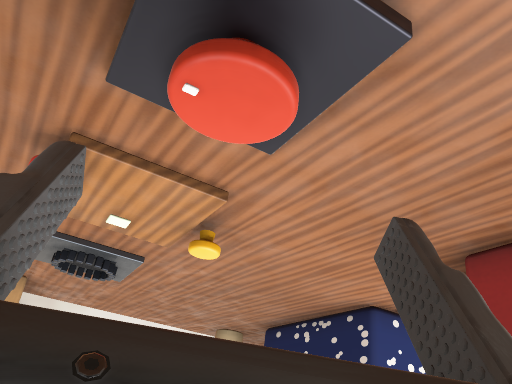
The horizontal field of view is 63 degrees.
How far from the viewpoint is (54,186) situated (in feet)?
0.386

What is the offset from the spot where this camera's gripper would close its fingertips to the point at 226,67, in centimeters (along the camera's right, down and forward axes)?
(-0.9, -6.5, 5.1)

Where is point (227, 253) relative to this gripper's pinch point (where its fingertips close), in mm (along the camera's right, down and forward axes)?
(-33, 77, 407)

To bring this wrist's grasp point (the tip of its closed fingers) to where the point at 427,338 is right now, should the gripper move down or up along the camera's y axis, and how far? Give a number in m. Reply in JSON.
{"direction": "down", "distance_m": 0.036}

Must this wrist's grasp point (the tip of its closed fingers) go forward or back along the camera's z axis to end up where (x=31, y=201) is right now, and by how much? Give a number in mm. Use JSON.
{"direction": "back", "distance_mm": 48}

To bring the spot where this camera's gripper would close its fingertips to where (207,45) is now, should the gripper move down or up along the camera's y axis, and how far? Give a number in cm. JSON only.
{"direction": "up", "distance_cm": 7.6}

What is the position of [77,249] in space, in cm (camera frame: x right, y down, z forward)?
(-25.3, 8.2, 59.4)

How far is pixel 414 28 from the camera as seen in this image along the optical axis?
22.5 cm

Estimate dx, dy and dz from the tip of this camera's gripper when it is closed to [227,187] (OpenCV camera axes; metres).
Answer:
(-0.022, -0.009, 0.251)

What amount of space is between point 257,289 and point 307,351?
18.5 cm

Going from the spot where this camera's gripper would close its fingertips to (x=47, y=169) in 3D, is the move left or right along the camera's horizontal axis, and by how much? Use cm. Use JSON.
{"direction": "left", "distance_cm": 5.4}

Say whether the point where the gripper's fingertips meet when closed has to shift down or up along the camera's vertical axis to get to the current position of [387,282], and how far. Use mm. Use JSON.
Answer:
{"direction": "down", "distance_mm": 27}

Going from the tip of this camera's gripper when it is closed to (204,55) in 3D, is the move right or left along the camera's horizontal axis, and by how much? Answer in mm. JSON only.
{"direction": "left", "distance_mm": 19}

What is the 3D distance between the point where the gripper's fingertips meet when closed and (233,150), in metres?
0.199

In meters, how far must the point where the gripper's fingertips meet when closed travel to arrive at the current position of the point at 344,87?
0.134

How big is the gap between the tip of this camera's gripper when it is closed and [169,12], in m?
0.127

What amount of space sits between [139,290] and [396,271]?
0.720 m

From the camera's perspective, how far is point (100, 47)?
26.6cm

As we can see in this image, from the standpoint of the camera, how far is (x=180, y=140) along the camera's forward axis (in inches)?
13.57
